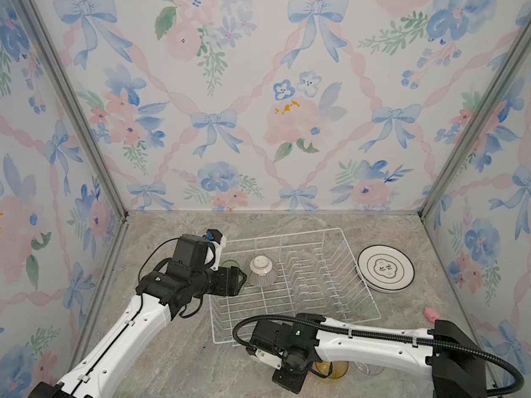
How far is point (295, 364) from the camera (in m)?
0.64
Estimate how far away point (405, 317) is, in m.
0.96
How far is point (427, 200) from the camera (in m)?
1.21
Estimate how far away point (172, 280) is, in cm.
58.1
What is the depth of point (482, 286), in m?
0.96
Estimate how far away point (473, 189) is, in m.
1.01
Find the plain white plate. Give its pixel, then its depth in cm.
(384, 268), 103.3 cm
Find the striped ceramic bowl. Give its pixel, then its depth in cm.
(261, 274), 97.0 cm
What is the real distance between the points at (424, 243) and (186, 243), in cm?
92.1
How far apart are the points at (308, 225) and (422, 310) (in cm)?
47.4
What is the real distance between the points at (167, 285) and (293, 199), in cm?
77.9
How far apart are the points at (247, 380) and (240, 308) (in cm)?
20.9
